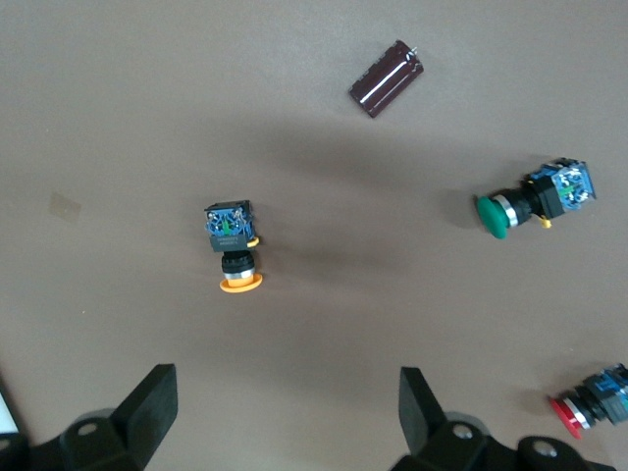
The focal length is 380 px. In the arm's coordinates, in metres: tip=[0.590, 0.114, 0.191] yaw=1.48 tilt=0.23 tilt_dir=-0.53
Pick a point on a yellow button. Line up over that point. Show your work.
Yellow button: at (234, 250)
Where the gripper would land: (323, 234)
Error right in the picture ≈ -0.077 m
Error up in the picture ≈ -0.008 m
Picture right, in the arm's axes = (cos(yaw), sin(yaw)) = (cos(1.48), sin(1.48)) = (0.091, 0.996)
Picture up, in the arm's axes = (-sin(yaw), cos(yaw)) = (-0.996, 0.091)
Move = error right · picture right + error up · picture up = -0.077 · (0.091, 0.996) + (-0.008) · (-0.996, 0.091) = (0.001, -0.077) m
Target = tip + move = (0.590, 0.114) + (0.001, -0.077) = (0.591, 0.037) m
Distance to move = √(0.001² + (-0.077)²) = 0.077 m
Lined up to begin with (within 0.02 m)? 0.077 ≥ 0.02, so no
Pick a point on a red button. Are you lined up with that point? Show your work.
Red button: at (594, 404)
Where the gripper would land: (323, 234)
Error right in the picture ≈ 0.263 m
Error up in the picture ≈ -0.161 m
Picture right, in the arm's axes = (cos(yaw), sin(yaw)) = (cos(1.48), sin(1.48)) = (0.091, 0.996)
Picture up, in the arm's axes = (-sin(yaw), cos(yaw)) = (-0.996, 0.091)
Move = error right · picture right + error up · picture up = 0.263 · (0.091, 0.996) + (-0.161) · (-0.996, 0.091) = (0.184, 0.247) m
Target = tip + move = (0.590, 0.114) + (0.184, 0.247) = (0.774, 0.361) m
Distance to move = √(0.184² + 0.247²) = 0.308 m
Lined up (within 0.02 m)? 0.308 ≥ 0.02, so no
